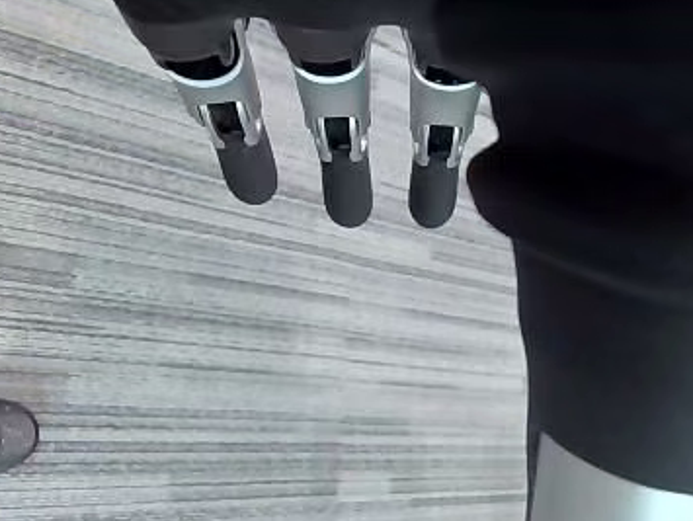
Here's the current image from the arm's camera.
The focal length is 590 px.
Operator: Is the spot at pixel (12, 377) nearer to the point the photo was taken from than the spot at pixel (330, 79)?
A) Yes
B) No
Robot: B)
Operator: Is the spot at pixel (557, 512) nearer to the point the photo was taken from than the spot at pixel (82, 469)?
A) No
B) Yes
Robot: B)
Operator: Is the spot at pixel (22, 57) nearer to the point the photo was taken from than the spot at pixel (489, 346)?
A) No
B) Yes
Robot: B)
Operator: How far into the scene is the spot at pixel (196, 455), counting from the camera?
A) 12.3 in
B) 17.9 in
C) 26.0 in
Robot: C)
Operator: Tell me how far it is between the spot at pixel (489, 346) and the spot at pixel (330, 79).
A) 57.4 in
B) 14.2 in
C) 28.6 in
Robot: C)
